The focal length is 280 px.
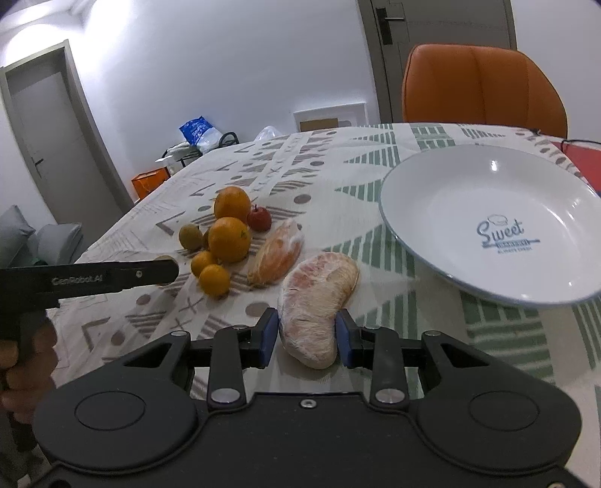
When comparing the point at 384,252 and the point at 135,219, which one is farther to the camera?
the point at 135,219

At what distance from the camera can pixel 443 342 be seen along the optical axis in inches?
3.16

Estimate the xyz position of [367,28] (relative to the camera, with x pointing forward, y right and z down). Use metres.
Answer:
(1.191, 0.328, -1.230)

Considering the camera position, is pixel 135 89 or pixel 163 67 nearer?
pixel 163 67

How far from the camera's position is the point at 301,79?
4.960 feet

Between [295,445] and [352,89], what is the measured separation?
1.758 meters

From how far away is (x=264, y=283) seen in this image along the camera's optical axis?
21.3 centimetres

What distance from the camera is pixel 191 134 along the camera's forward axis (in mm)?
1739

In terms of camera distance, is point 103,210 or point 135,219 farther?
point 103,210

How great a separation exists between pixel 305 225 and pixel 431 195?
0.121m

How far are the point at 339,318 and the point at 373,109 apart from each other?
1681 mm

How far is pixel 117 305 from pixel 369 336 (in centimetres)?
25.8

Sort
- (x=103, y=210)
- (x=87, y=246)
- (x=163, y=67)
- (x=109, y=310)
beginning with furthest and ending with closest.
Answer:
(x=103, y=210) > (x=163, y=67) > (x=87, y=246) > (x=109, y=310)

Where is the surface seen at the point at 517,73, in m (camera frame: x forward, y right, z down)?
(0.477, 0.554, -0.464)

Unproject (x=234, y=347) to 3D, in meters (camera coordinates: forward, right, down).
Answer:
(0.080, -0.023, 0.031)

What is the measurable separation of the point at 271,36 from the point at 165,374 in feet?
6.144

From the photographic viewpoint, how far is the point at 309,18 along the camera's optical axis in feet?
4.044

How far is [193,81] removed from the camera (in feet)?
5.478

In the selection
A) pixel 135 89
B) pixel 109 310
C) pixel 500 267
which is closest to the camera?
pixel 500 267

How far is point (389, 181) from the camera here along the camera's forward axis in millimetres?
220

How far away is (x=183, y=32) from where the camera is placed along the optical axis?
1.403 meters

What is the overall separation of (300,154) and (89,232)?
268.7 cm

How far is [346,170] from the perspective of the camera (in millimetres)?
329
